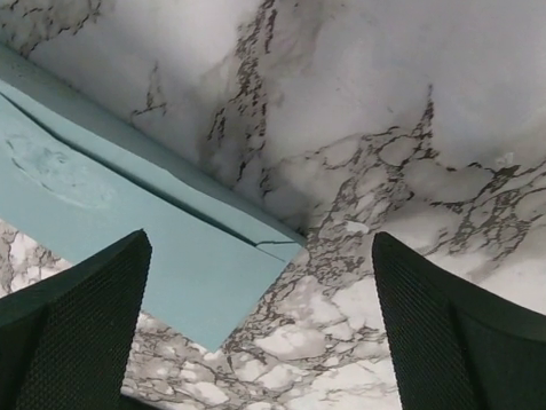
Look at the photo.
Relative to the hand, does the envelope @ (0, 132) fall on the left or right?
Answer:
Going by the photo, left.
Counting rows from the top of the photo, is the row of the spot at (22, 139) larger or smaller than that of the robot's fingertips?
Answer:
The row number is smaller for the spot at (22, 139).
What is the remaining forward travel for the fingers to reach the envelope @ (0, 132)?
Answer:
0.065 meters along the approach axis.
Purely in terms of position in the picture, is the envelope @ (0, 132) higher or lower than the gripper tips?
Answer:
The envelope @ (0, 132) is higher in the picture.
